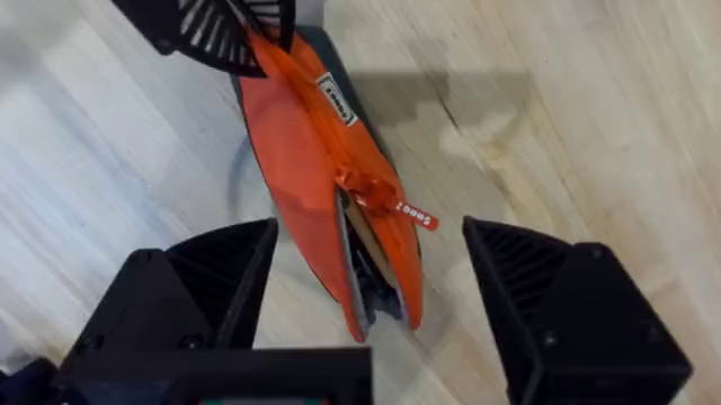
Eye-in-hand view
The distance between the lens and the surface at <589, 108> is 32.4 cm.
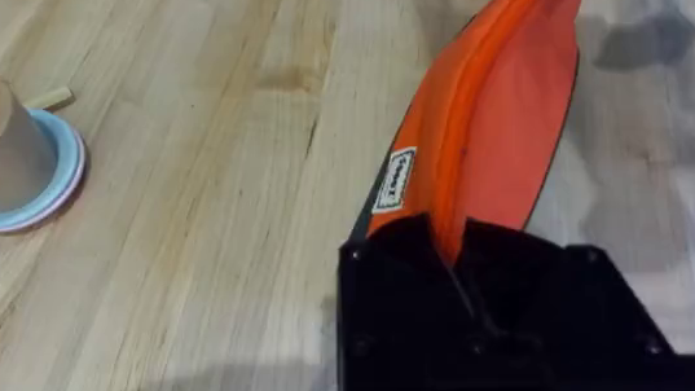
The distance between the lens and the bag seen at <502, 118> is 22.0 cm.
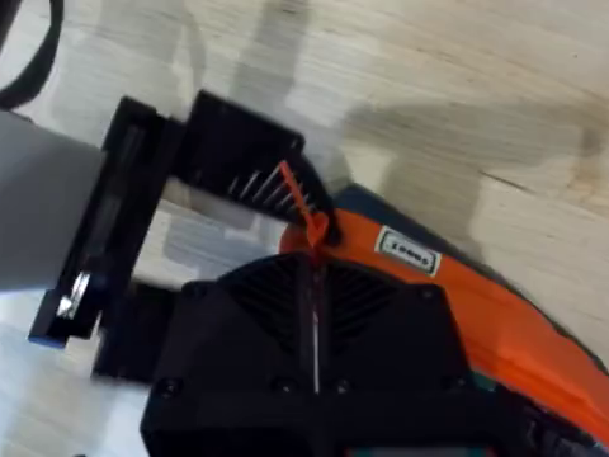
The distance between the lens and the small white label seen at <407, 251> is 23.0 cm.
